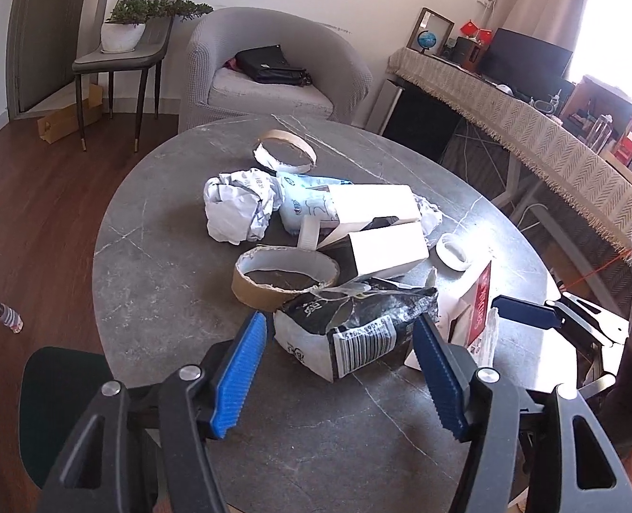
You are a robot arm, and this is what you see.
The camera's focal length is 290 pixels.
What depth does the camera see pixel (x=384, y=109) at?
approx. 145.3 centimetres
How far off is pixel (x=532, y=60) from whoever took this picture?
approx. 91.4 centimetres
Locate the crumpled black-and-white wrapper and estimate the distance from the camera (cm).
(x=355, y=331), 11.2 centimetres
